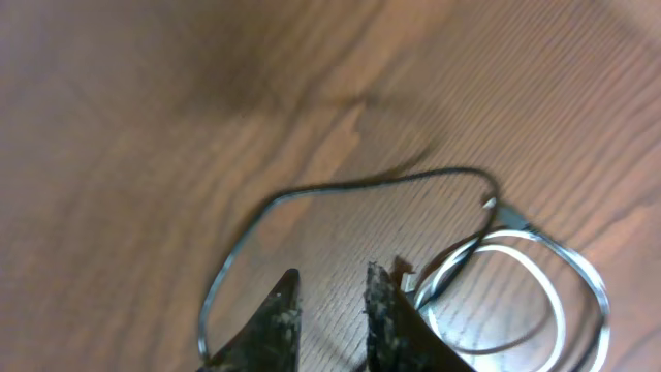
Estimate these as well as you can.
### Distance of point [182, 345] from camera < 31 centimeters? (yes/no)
yes

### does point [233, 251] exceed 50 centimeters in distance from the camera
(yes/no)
no

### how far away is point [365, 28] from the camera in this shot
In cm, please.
22.5 centimeters

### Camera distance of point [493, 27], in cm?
22.5 centimeters

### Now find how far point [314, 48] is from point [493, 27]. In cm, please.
12.2 centimeters

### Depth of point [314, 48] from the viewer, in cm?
22.4 centimeters

